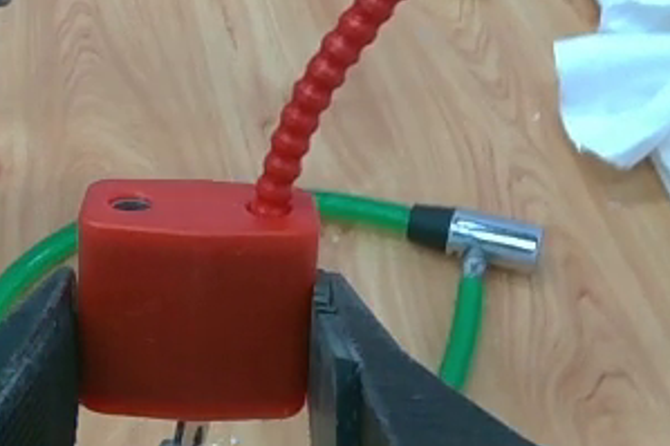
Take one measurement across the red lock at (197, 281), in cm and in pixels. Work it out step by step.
Physical size: about 3.4 cm
Edges: (193, 420), (200, 183)
Size in pixels = sqrt((200 - 193)^2 + (420 - 183)^2) = 237 px
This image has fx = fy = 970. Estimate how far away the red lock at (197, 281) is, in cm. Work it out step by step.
Distance = focal length * physical size / size in pixels = 970 * 3.4 / 237 = 13.9 cm
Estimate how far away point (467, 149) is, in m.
0.486
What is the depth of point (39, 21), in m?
0.557
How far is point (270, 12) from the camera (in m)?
0.560
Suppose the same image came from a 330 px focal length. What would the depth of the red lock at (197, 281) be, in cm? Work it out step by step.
Distance = focal length * physical size / size in pixels = 330 * 3.4 / 237 = 4.7 cm
